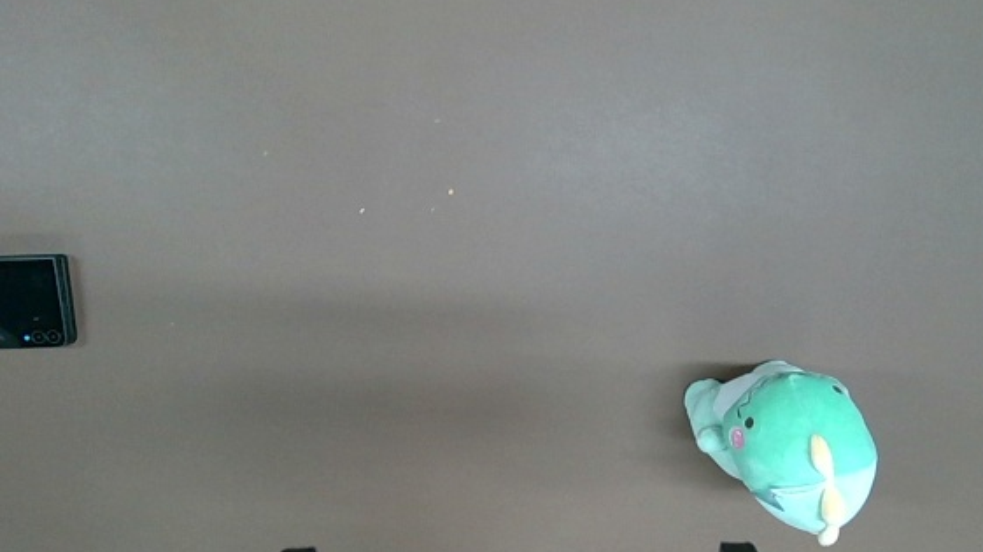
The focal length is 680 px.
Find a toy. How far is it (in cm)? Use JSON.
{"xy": [784, 430], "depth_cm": 46.3}
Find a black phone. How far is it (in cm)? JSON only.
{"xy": [37, 300], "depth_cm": 60.1}
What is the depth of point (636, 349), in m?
0.63
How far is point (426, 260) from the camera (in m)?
0.61
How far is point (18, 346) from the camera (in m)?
0.61
